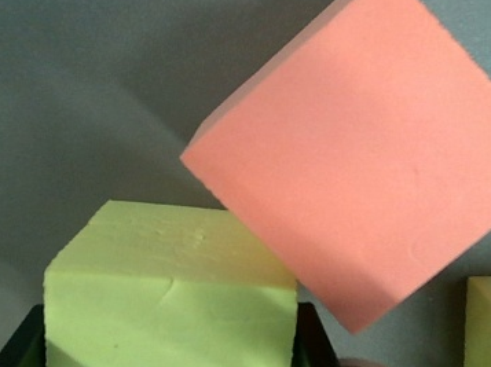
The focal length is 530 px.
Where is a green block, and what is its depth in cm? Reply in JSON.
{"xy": [171, 305], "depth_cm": 12.5}
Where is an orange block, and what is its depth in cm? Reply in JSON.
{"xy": [369, 154], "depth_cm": 11.2}
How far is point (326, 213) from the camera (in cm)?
11.5
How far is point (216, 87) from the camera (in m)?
0.176
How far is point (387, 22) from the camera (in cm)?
10.8
